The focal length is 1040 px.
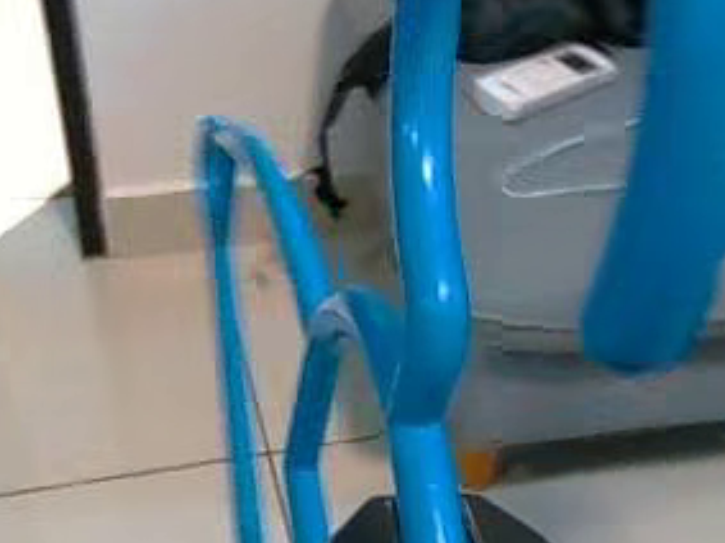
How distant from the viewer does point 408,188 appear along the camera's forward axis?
0.10 metres

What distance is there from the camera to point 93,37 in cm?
108.6

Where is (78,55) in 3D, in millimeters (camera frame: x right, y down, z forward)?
(-294, -222, 1100)

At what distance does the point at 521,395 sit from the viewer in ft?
2.72

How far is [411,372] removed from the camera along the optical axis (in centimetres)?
8.8

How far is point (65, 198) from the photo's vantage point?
52.94 inches

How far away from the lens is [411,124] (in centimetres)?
10.1

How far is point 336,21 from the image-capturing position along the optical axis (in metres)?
1.12

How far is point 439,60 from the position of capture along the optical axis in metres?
0.10

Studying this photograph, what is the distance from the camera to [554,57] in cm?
92.2
